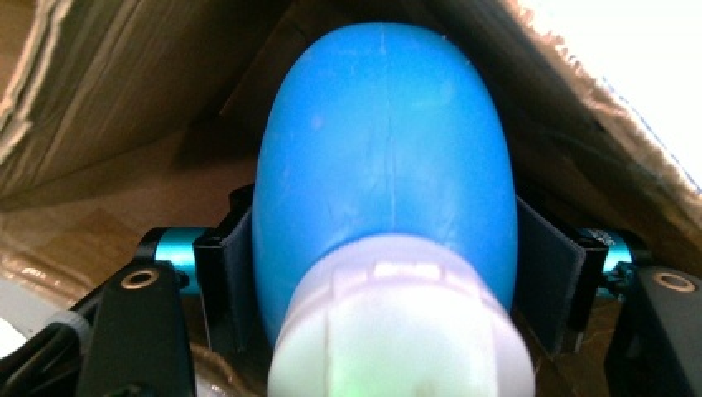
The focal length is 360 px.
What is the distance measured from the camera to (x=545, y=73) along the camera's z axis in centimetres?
6.5

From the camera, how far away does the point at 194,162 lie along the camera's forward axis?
0.146 m

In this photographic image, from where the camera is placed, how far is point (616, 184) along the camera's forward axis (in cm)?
8.3

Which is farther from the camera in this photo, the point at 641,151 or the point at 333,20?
the point at 333,20

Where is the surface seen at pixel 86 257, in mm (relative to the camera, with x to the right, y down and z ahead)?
(-58, 13, 79)

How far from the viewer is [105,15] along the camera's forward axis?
0.207 ft

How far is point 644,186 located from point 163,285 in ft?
0.306

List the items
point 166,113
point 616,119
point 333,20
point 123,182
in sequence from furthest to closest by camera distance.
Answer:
point 333,20 → point 166,113 → point 123,182 → point 616,119

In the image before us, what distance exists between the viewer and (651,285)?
6.4 centimetres

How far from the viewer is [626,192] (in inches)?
3.22

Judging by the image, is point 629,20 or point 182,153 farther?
point 629,20

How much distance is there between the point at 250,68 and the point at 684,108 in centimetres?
26.3

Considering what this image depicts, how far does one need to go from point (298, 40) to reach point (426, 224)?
0.176m

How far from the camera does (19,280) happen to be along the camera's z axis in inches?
2.70

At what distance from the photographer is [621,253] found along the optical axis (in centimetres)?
7.5

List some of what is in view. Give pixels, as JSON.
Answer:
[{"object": "blue bottle", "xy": [381, 156]}, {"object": "white cap", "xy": [398, 323]}]

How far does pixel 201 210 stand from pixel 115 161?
1.17 inches

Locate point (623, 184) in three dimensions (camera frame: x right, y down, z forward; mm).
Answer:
(61, -3, 79)
